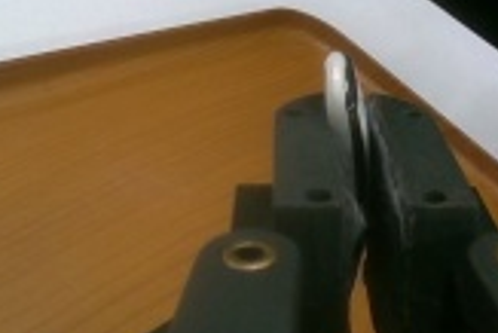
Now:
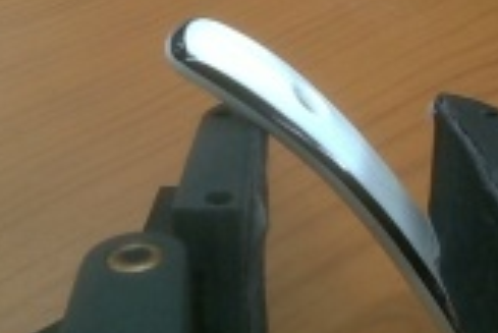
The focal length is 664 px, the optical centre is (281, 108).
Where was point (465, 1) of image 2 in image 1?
[234, 169]
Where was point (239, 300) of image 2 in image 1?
on the gripper
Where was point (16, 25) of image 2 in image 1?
out of view
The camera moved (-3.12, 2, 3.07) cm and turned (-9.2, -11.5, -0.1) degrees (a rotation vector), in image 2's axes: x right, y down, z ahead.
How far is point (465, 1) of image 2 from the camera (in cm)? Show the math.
Same point in image 1: (234, 169)
Lens distortion: small
With the camera's turn undone = (234, 169) rotated by (9.2, 11.5, 0.1) degrees = (368, 62)
Parallax in x = 368 - 465 = -97 px
Pixels from centre = 368 - 281 = 87 px
Depth = (focal length · move right - pixels from centre · move ahead) / parallax = (664 · (-3.12) - 87 · 3.07) / (-97) = (-2071.68 - 267.09) / (-97) = -2338.77 / (-97) = 24.1 cm
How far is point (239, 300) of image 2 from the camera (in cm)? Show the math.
Same point in image 1: it moves with the camera, so can't triangulate
Estimated depth ≈ 7.4 cm
